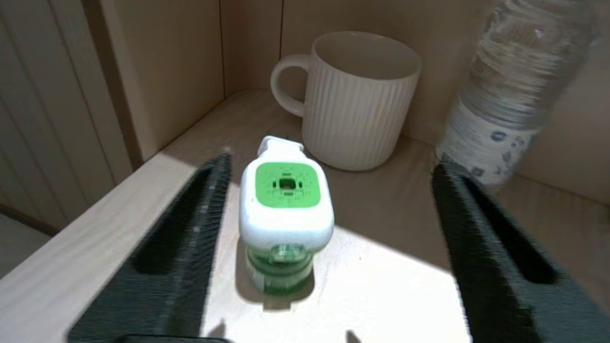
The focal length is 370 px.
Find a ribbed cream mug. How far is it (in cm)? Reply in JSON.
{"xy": [345, 109], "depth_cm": 29.5}
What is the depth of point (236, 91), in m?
0.409
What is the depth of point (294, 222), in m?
0.181
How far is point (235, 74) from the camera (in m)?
0.399
